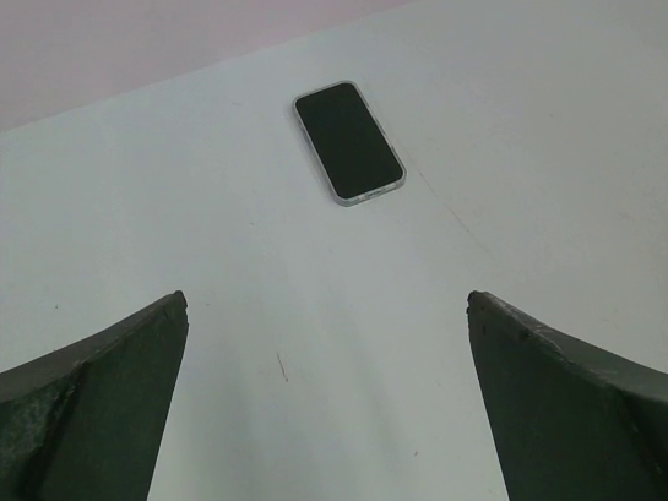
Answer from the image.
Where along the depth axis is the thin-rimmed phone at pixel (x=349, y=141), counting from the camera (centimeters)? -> It's roughly 49.5 centimeters from the lens.
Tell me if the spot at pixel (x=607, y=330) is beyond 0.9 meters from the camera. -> No.
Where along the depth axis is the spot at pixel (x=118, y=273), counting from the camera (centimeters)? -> The spot at pixel (x=118, y=273) sits about 45.2 centimeters away.
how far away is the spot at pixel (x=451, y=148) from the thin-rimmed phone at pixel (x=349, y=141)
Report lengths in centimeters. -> approx 10.4 centimeters
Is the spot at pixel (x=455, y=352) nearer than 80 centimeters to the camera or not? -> Yes.
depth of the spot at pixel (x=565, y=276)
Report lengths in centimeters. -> 41.1 centimeters, roughly.
